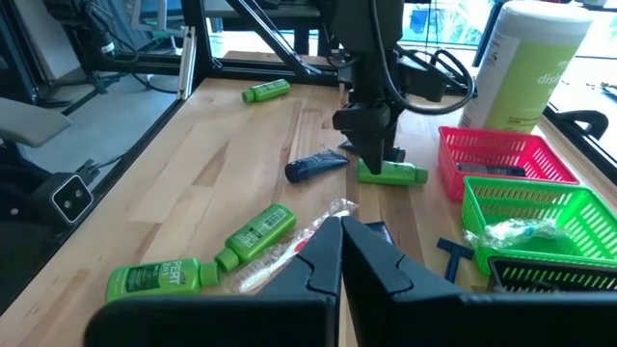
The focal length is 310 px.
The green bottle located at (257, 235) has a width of 3.2 cm.
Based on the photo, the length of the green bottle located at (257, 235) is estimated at 9.7 cm.
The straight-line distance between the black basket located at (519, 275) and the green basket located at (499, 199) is 11.7 cm.
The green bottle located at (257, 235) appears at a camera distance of 33.4 cm.
